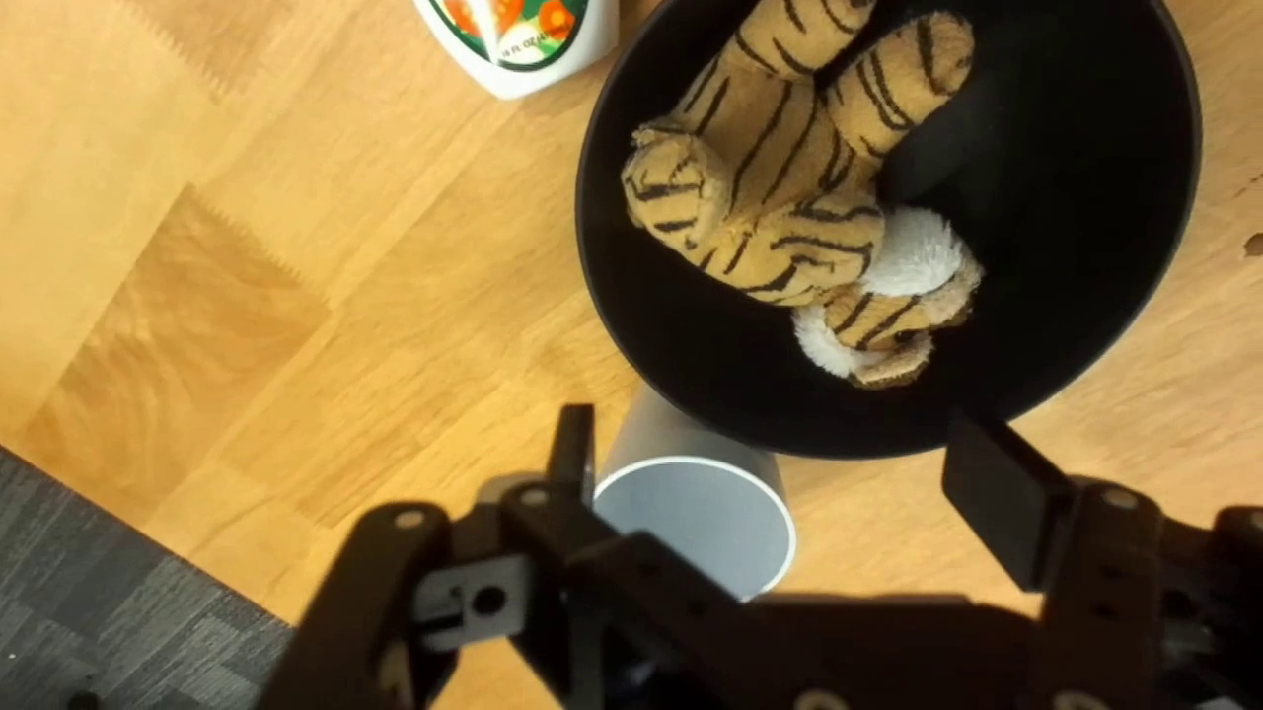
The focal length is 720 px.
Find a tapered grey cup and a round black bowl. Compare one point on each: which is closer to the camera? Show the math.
Tapered grey cup: pixel (691, 524), depth ~ 30.1 cm
Round black bowl: pixel (1066, 325), depth ~ 23.4 cm
Compare the depths: 23.4 < 30.1
Closer: round black bowl
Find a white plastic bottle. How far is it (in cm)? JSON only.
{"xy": [523, 38], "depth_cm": 21.7}
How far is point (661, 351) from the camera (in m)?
0.257
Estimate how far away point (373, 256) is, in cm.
31.5
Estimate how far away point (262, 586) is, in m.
0.454
